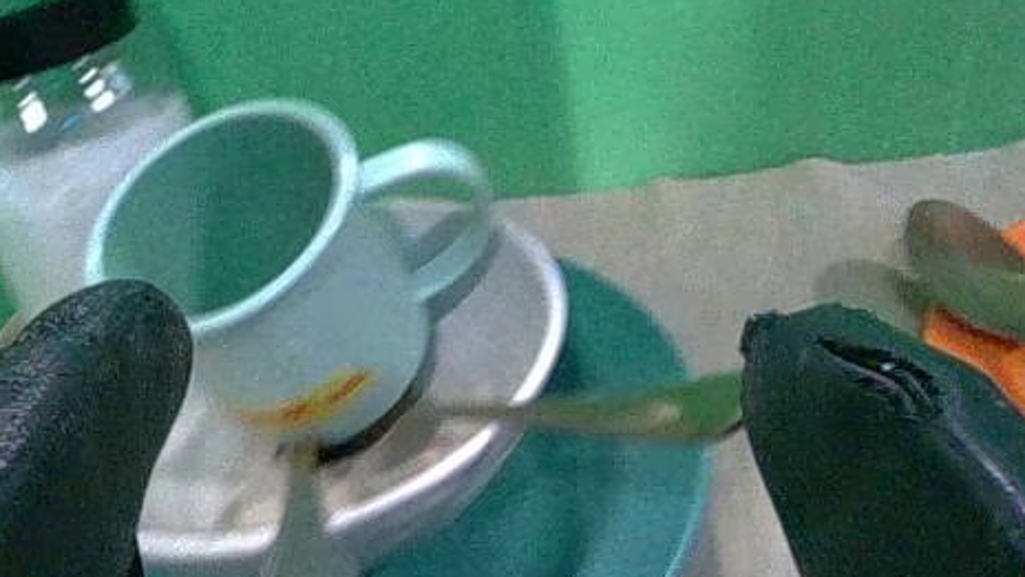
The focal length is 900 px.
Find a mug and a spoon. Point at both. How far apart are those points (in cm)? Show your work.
Mug: pixel (297, 332), depth ≈ 23.0 cm
Spoon: pixel (979, 277), depth ≈ 27.8 cm
Offset across the image ≈ 20.8 cm
Depth offset = 27.8 − 23.0 = 4.8 cm
Total distance = √(offset across the image² + depth offset²) = √(20.8² + 4.8²) = 21.3 cm
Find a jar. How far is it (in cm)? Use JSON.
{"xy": [45, 124], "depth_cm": 35.0}
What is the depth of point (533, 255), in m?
0.257
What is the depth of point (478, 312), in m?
0.267
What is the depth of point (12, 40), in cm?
33.4
